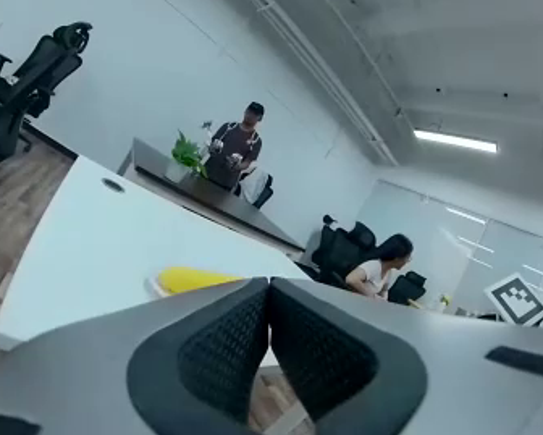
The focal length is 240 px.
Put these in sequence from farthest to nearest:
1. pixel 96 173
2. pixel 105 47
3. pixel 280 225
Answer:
pixel 280 225 > pixel 105 47 > pixel 96 173

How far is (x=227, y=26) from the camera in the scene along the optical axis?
7.779 ft

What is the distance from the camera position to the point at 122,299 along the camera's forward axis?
0.283m

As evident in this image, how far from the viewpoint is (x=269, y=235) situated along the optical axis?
144.8 centimetres

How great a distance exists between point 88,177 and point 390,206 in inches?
182.48

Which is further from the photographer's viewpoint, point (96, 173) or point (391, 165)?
point (391, 165)

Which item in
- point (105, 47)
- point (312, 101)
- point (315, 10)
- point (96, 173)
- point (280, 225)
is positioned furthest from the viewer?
point (280, 225)

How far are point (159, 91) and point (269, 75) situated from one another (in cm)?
148.4

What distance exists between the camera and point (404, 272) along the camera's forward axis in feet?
12.419

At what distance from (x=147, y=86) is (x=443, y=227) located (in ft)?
15.203

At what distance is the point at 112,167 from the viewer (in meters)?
2.478

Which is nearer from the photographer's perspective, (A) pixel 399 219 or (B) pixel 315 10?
(B) pixel 315 10

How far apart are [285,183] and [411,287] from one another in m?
2.423

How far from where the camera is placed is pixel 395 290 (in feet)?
11.334

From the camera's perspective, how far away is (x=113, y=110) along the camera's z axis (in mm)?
2210

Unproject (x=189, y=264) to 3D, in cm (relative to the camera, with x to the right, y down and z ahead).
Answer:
(-16.4, 9.9, 49.5)

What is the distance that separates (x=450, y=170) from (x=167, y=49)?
468.8cm

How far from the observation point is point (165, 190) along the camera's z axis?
102.1cm

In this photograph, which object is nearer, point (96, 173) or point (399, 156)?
point (96, 173)

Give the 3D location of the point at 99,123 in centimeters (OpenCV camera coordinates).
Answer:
(-190.8, -93.9, 219.6)

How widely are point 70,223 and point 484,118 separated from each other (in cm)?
479.6

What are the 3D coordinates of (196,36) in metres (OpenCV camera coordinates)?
(-0.900, -2.081, 2.260)

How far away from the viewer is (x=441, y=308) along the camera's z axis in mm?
2693
